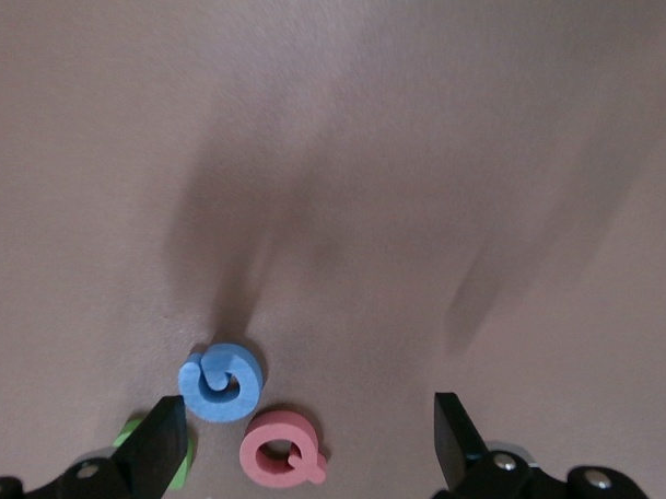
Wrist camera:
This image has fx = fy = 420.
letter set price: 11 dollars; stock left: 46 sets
**Question:** What's the range from the camera to the surface at (550, 439)? A rough figure will do.
**Answer:** 0.18 m

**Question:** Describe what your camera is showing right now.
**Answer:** Blue and pink letter-shaped pieces and a partly hidden green piece lie on a plain pinkish-brown surface, with two black gripper fingers at the bottom edge.

**Question:** camera to the blue letter at (221, 382) distance pls
A rough figure will do.
**Answer:** 0.17 m

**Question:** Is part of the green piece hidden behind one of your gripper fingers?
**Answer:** Yes, the left finger covers part of it.

**Question:** is the camera less than 0.4 m away from the surface at (285, 417)
(Y/N)
**Answer:** Y

**Question:** What's the distance from my viewpoint to the surface at (488, 263)? A rough figure will do.
**Answer:** 0.16 m

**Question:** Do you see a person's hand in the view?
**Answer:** No, there isn't one.

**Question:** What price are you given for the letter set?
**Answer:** The letter set's price is 11 dollars.

